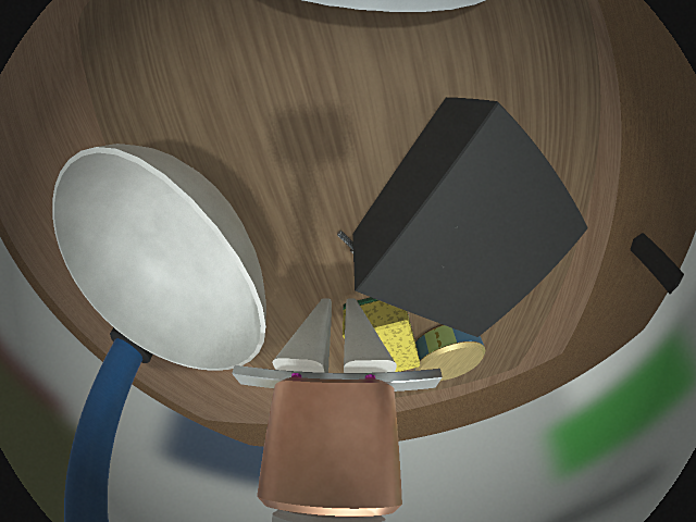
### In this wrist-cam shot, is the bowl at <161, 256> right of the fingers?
No

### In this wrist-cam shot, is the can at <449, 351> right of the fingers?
Yes

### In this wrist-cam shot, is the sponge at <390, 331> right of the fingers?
Yes

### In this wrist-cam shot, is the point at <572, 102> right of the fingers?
Yes

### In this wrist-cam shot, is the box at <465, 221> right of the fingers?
Yes

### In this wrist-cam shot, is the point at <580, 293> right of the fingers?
Yes

